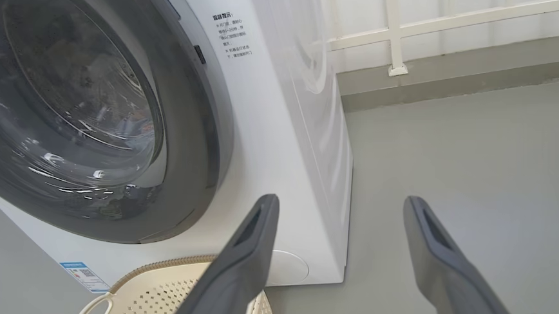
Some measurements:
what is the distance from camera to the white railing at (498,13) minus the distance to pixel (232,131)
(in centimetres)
53
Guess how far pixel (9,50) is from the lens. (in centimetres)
51
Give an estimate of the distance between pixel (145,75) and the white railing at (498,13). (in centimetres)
113
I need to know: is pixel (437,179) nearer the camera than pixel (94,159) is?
nope
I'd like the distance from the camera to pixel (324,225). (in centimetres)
49
